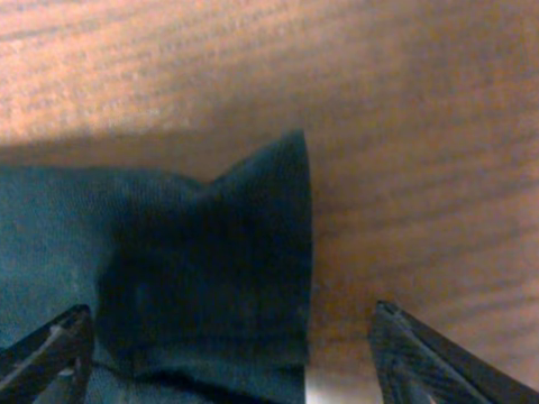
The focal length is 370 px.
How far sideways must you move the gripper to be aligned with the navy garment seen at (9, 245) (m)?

left by 0.068

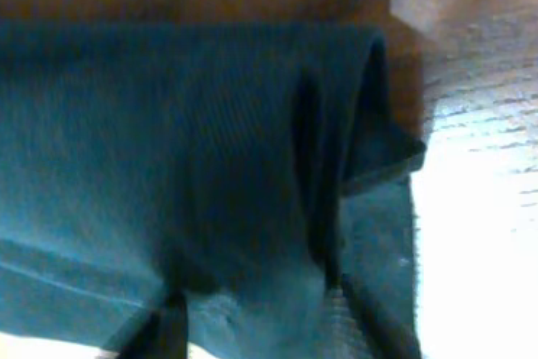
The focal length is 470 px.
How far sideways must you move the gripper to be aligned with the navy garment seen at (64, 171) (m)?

left by 0.041

